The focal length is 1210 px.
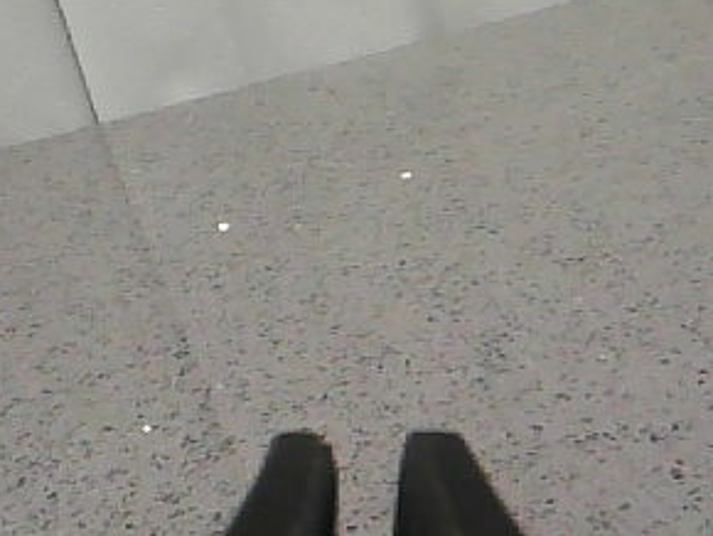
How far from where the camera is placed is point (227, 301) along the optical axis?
0.405 metres

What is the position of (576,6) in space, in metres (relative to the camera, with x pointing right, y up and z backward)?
(0.111, 0.131, -0.599)

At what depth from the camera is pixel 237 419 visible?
336 millimetres

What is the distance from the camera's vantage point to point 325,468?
0.104m

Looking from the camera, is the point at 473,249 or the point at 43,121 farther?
the point at 43,121

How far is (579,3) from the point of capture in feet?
1.979

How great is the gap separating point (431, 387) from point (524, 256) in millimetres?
71

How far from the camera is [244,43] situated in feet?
1.957

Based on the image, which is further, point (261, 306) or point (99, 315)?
point (99, 315)

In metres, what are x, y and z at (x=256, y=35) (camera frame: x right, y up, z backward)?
(-0.050, 0.115, -0.595)

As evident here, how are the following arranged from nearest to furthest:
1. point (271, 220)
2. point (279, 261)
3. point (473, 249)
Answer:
point (473, 249) < point (279, 261) < point (271, 220)

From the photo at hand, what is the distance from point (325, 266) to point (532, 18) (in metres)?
0.252

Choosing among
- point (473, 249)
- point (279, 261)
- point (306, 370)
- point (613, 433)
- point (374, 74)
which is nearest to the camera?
point (613, 433)

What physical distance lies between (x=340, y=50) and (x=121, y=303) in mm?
230

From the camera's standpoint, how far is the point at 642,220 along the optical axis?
1.229ft

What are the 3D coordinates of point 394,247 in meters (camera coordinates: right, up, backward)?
(0.013, 0.007, -0.406)

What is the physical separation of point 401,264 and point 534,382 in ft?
0.305

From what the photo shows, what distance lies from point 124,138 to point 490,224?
257mm

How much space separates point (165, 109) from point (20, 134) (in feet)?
0.240

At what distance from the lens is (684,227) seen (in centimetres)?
36.4

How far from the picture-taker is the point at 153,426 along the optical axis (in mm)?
344

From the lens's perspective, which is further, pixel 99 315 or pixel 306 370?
pixel 99 315

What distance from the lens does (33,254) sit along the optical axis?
1.618 feet
